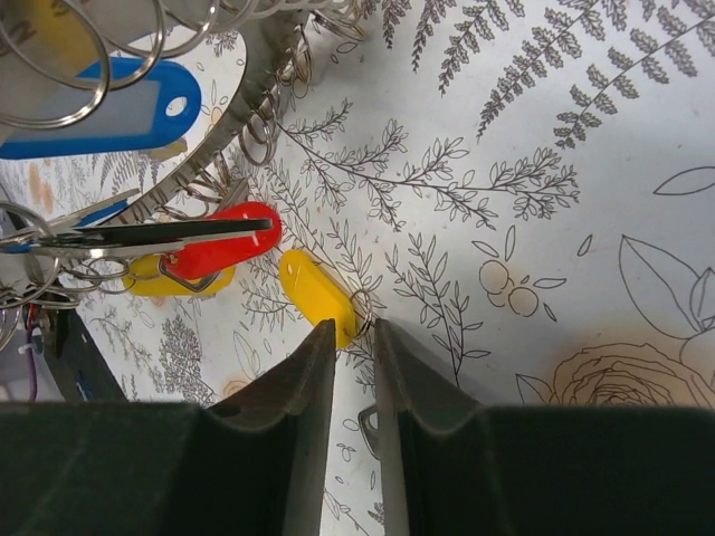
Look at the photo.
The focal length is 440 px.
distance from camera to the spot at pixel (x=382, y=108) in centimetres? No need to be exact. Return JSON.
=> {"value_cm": 14}
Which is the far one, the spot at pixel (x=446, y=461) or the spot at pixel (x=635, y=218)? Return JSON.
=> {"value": "spot at pixel (x=635, y=218)"}
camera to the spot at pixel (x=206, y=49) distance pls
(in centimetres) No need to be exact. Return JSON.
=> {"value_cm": 20}
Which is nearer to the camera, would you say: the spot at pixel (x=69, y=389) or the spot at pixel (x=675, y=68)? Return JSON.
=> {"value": "spot at pixel (x=675, y=68)"}
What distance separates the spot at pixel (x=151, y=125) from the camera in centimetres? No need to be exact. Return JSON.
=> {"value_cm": 10}
